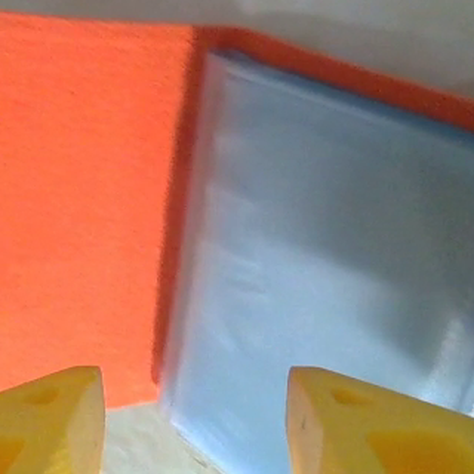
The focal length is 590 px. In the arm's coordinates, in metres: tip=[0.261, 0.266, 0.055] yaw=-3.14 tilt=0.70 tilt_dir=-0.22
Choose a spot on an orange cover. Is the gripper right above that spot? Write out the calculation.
Orange cover: pixel (36, 132)
Spot straight below the gripper: (289, 320)
Gap right in the picture ≈ -0.051 m
Gap up in the picture ≈ 0.033 m
Picture right, in the arm's axes = (cos(yaw), sin(yaw)) = (cos(-3.14), sin(-3.14)) = (-1.000, -0.002)
Picture up, in the arm's axes = (-sin(yaw), cos(yaw)) = (0.002, -1.000)
Move = gap right * picture right + gap up * picture up = -0.051 * (-1.000, -0.002) + 0.033 * (0.002, -1.000) = (0.051, -0.033) m
New position = tip + move = (0.261, 0.266) + (0.051, -0.033) = (0.312, 0.233) m
Distance to move = sqrt(0.051^2 + (-0.033)^2) = 0.061 m
Lined up (within 0.02 m)? 0.061 >= 0.02, so no
